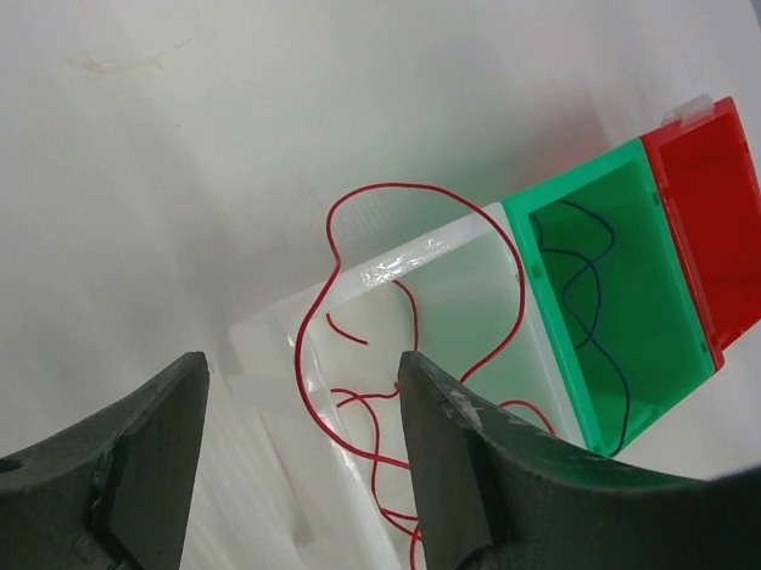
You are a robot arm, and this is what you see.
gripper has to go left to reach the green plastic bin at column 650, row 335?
No
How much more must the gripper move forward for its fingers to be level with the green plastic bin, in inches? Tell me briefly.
Something like 3.7in.
